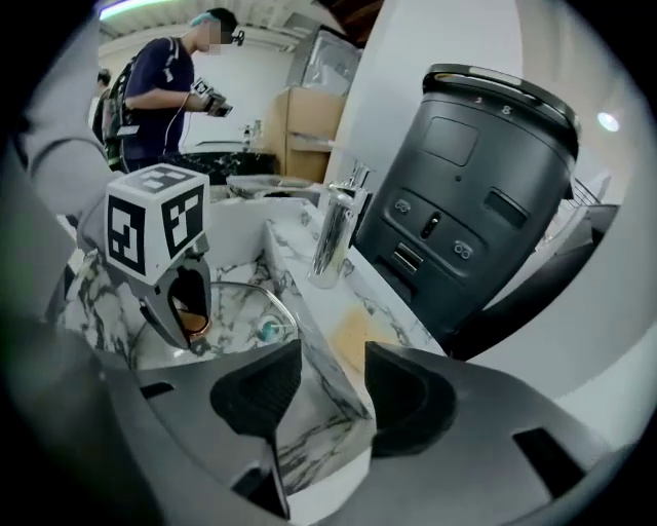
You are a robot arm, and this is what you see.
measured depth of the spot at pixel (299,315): 24.3 cm
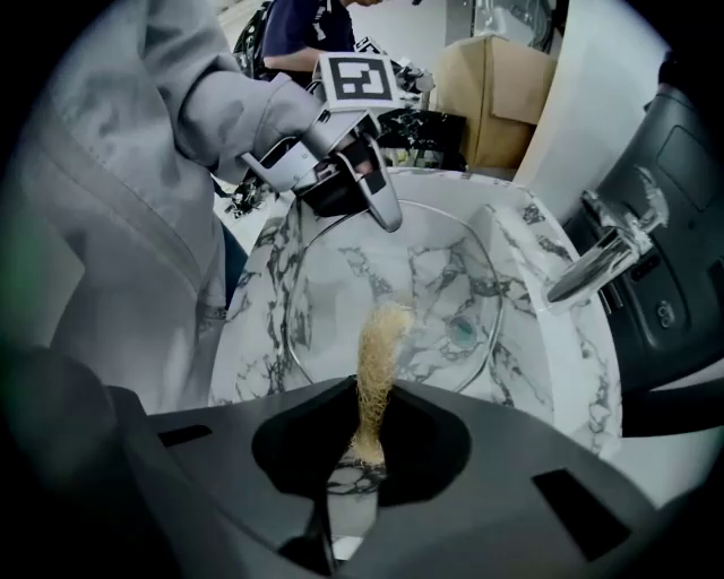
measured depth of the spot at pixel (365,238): 35.9 cm
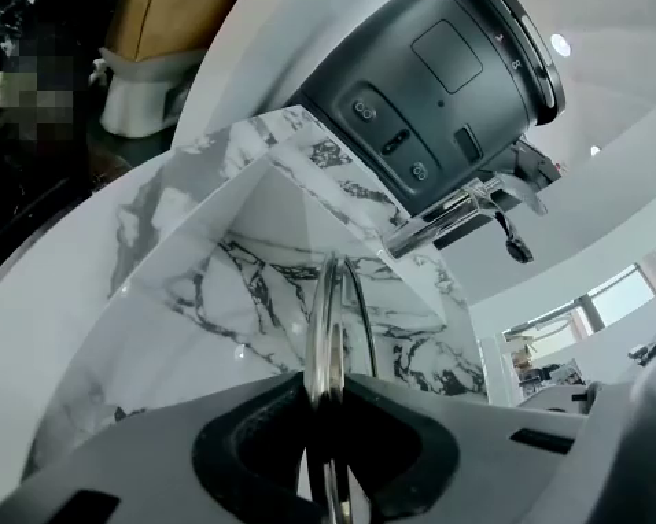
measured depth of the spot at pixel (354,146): 53.3 cm
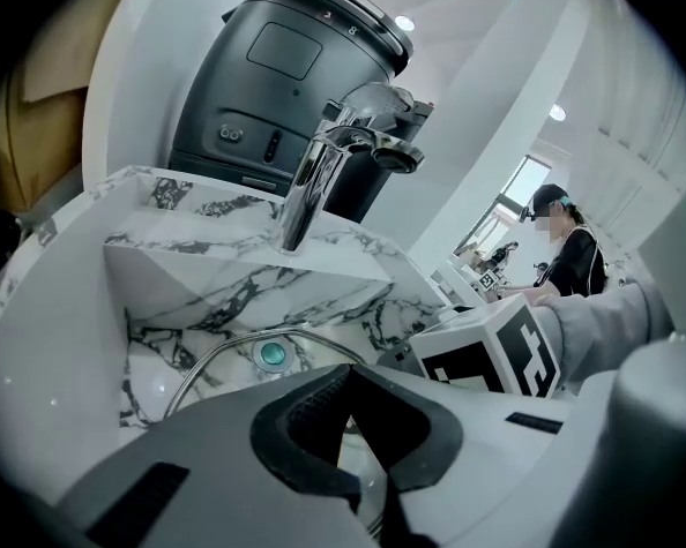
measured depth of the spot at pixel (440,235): 44.9 cm
